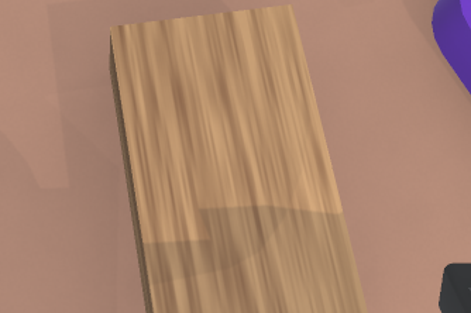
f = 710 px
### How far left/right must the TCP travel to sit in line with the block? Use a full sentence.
The side offset from the fingertips to the block works out to 17 millimetres to the right.

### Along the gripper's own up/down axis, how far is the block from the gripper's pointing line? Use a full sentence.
The gripper-frame vertical offset from the gripper line to the block comes out to 2 millimetres up.

